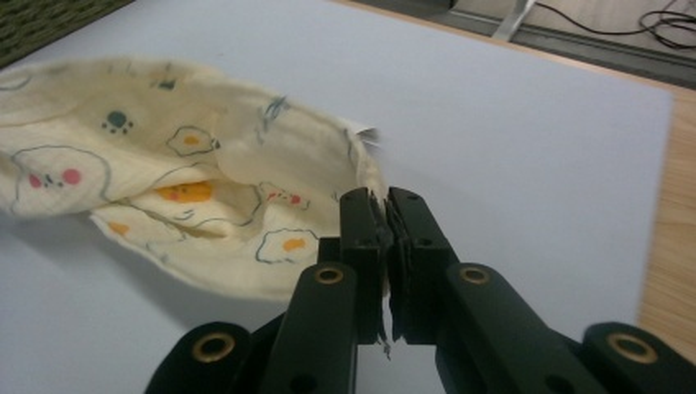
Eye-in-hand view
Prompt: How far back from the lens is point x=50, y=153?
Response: Estimated at 0.201 meters.

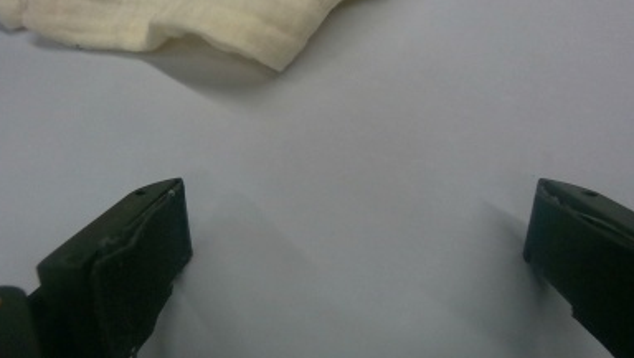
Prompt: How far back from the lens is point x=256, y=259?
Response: Estimated at 0.115 meters.

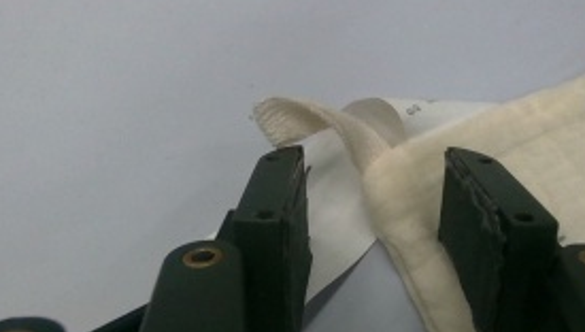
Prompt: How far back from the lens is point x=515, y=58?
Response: Estimated at 0.131 meters.

